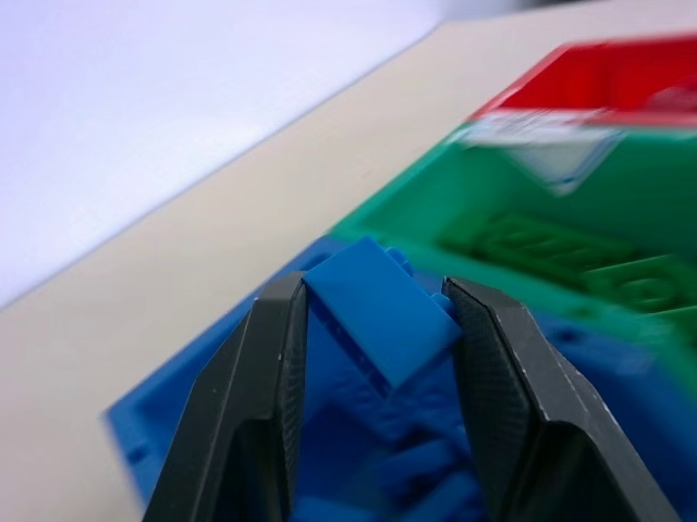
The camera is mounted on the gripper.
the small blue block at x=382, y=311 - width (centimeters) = 2.0
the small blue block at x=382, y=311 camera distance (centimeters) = 9.0
